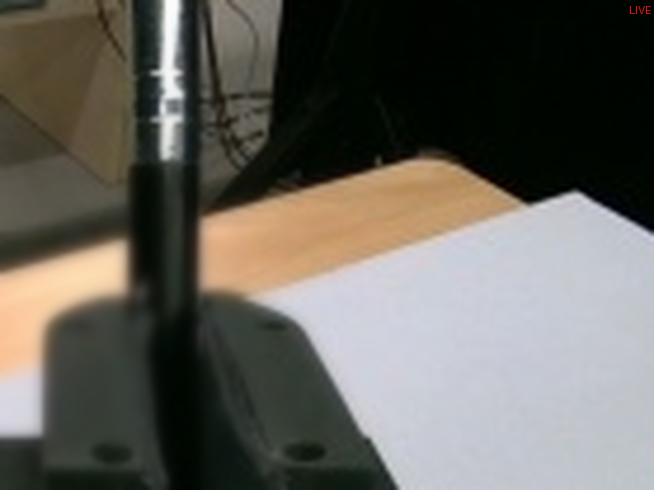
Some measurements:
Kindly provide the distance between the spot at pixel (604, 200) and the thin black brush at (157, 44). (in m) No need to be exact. ~1.5 meters.
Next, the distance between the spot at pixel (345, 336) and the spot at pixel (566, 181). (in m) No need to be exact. ~1.1 meters.
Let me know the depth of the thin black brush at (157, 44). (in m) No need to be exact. ~0.1 meters.
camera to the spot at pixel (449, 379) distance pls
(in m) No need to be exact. ~0.5 meters.
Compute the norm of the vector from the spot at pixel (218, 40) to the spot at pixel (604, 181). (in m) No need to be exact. ~0.8 meters.
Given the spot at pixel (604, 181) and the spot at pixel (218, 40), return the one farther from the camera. The spot at pixel (218, 40).
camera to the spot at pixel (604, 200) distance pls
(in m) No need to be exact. ~1.5 meters.
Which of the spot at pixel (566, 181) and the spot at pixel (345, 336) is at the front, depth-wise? The spot at pixel (345, 336).
